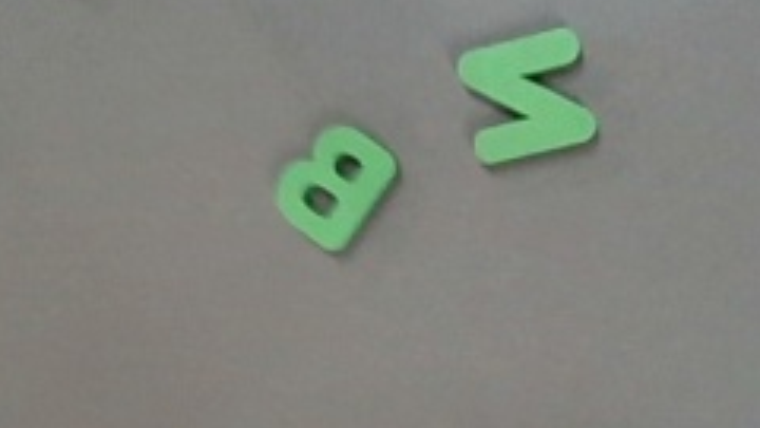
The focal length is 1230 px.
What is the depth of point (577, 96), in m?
0.33
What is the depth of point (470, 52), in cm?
32.6
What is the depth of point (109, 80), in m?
0.35
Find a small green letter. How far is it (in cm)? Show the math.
Position in the image: (334, 188)
Opposite edges: (301, 229), (369, 137)
Size in the image = √((369 − 301)² + (229 − 137)²) = 114 px
True size ≈ 3.1 cm
Depth = focal length × true size ÷ size in the image = 1230 × 3.1 ÷ 114 = 33.4 cm
